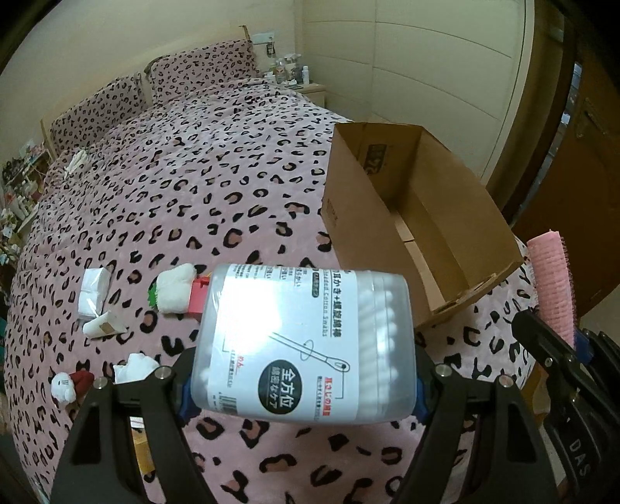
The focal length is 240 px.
How far into the scene is pixel <279, 416>, counting from the camera? About 65 mm.
If I drew a straight line from pixel <363, 315> to the crumpled tissue located at <133, 366>, how long would it be? About 306 mm.
camera to pixel <363, 315> distance pls About 82 mm.
